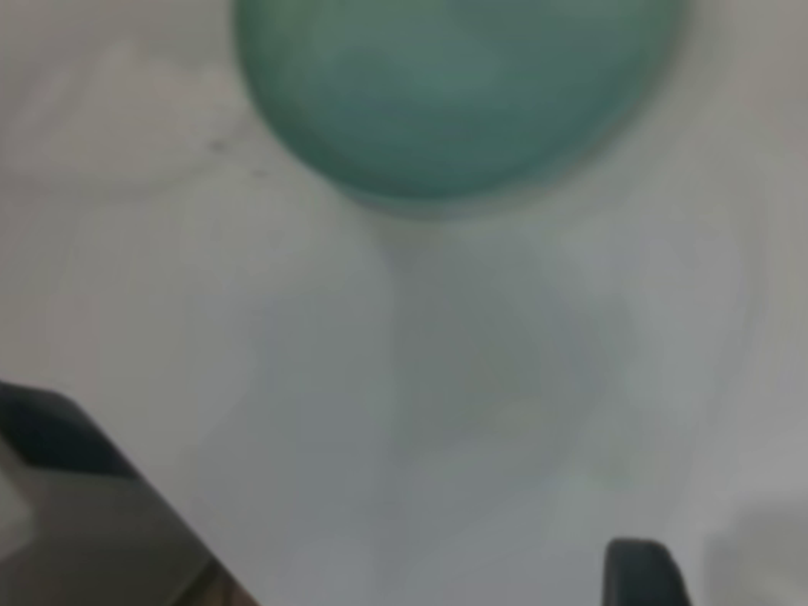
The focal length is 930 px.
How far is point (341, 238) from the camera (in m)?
0.42
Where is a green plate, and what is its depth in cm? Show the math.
Pixel: (407, 98)
Edge pixels: (255, 100), (635, 100)
Apparent span = 635 − 255 = 380 px
Actual span ≈ 17.0 cm
Depth = focal length × actual span ÷ apparent span = 930 × 17.0 ÷ 380 = 41.6 cm
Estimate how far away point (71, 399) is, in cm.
44.5
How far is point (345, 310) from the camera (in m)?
0.41
